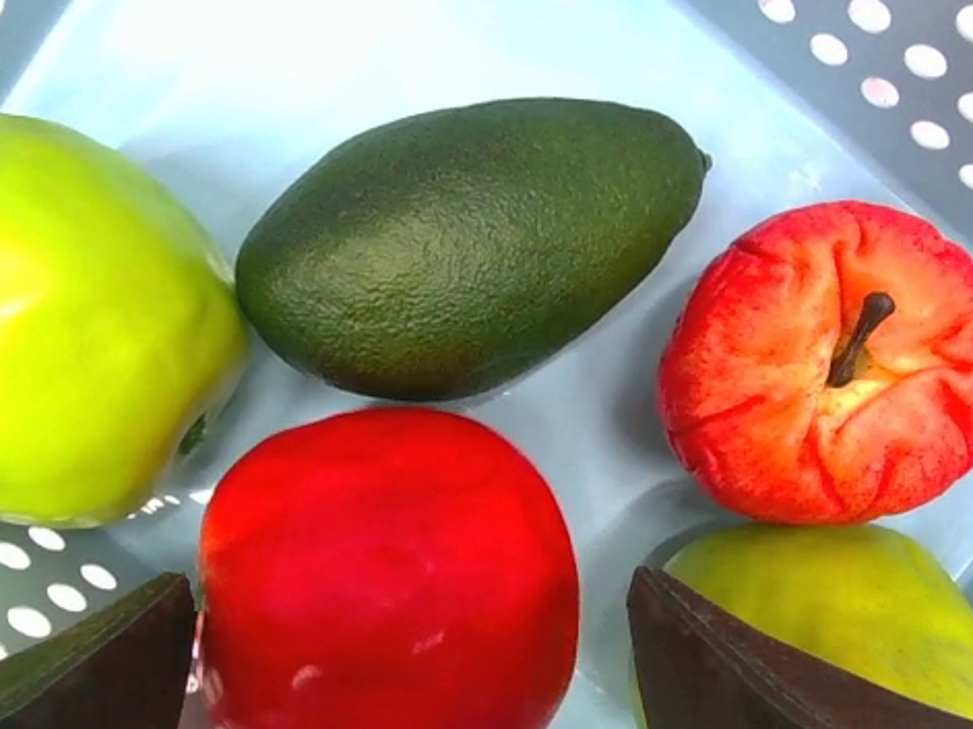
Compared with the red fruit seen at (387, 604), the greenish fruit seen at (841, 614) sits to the right in the photo.
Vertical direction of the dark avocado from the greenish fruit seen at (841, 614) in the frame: up
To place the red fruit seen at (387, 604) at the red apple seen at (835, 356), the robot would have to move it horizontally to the right in the image.
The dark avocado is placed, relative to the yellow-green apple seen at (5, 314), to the right in this shot.
